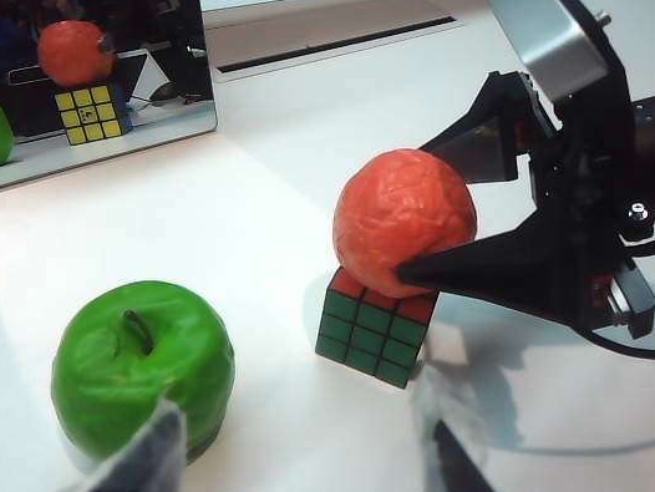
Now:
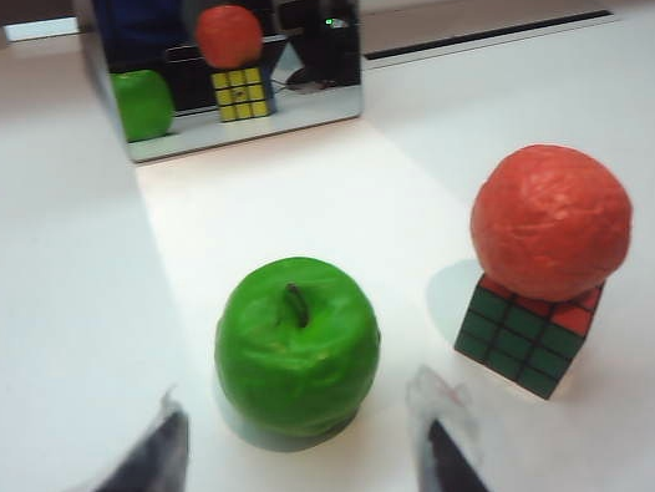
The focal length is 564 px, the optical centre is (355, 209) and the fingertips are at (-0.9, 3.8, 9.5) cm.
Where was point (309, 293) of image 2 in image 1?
[153, 317]
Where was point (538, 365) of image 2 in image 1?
[392, 357]
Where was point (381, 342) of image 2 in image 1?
[235, 357]
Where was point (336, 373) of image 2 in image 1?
[184, 396]
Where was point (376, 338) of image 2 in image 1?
[228, 354]
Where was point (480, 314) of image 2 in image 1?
[333, 315]
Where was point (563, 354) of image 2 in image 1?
[411, 343]
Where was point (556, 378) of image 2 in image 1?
[408, 367]
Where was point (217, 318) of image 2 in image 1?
[52, 356]
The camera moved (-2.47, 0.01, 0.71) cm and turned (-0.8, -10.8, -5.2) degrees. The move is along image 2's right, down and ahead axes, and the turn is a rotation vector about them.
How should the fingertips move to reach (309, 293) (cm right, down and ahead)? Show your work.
Same point in image 1: (153, 317)
Lens distortion: small
Corrected for the turn = (153, 317) rotated by (0.8, 10.8, 5.2) degrees = (259, 291)
Disparity in x = 259 − 309 = -50 px
Pixels from centre = 259 − 355 = -96 px
Depth = (focal length × move right − pixels from centre × move ahead) ÷ disparity = (564 × (-2.47) − (-96) × 0.71) ÷ (-50) = (-1393.08 − (-68.16)) ÷ (-50) = -1324.92 ÷ (-50) = 26.5 cm
Right of the camera = (x − centre x) × depth ÷ focal length = (309 − 355) × 26.5 ÷ 564 = -2.2 cm
Down from the camera = (y − centre y) × depth ÷ focal length = (293 − 209) × 26.5 ÷ 564 = 3.9 cm
Offset = (right, down, depth) − fingertips = (-2.2, 3.9, 26.5) − (-0.9, 3.8, 9.5) = (-1.3, 0.1, 17.0) cm
Between the fingers? no
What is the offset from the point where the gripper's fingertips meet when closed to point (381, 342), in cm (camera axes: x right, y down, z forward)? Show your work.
Same point in image 1: (235, 357)
Lens distortion: small
Corrected for the turn = (235, 357) rotated by (0.8, 10.8, 5.2) degrees = (331, 339)
Disparity in x = 331 − 381 = -50 px
Pixels from centre = 331 − 355 = -24 px
Depth = (focal length × move right − pixels from centre × move ahead) ÷ disparity = (564 × (-2.47) − (-24) × 0.71) ÷ (-50) = (-1393.08 − (-17.04)) ÷ (-50) = -1376.04 ÷ (-50) = 27.5 cm
Right of the camera = (x − centre x) × depth ÷ focal length = (381 − 355) × 27.5 ÷ 564 = 1.3 cm
Down from the camera = (y − centre y) × depth ÷ focal length = (342 − 209) × 27.5 ÷ 564 = 6.5 cm
Offset = (right, down, depth) − fingertips = (1.3, 6.5, 27.5) − (-0.9, 3.8, 9.5) = (2.2, 2.7, 18.0) cm
Between the fingers? no
